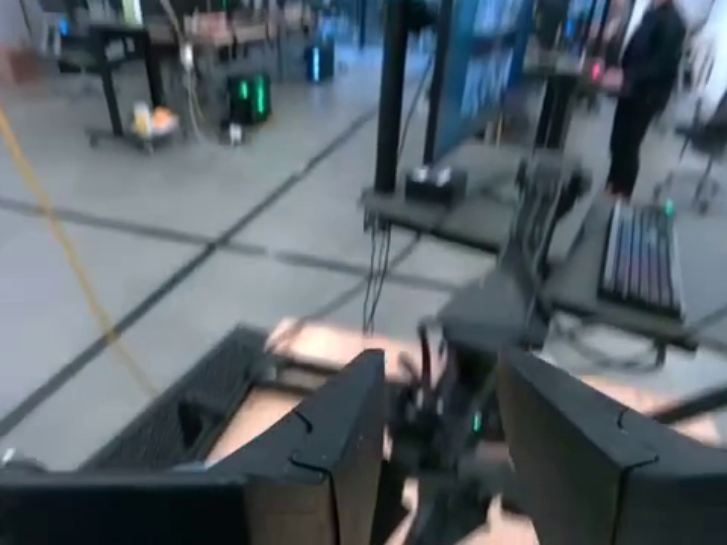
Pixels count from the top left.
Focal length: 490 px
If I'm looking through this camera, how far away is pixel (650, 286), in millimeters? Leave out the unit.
889
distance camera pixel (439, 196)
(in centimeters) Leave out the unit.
105.3
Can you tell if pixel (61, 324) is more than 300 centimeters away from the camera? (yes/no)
no
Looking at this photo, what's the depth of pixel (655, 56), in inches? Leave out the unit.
114.8
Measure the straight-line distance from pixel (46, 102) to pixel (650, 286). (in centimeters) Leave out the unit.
560.0
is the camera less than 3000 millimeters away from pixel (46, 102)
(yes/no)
no
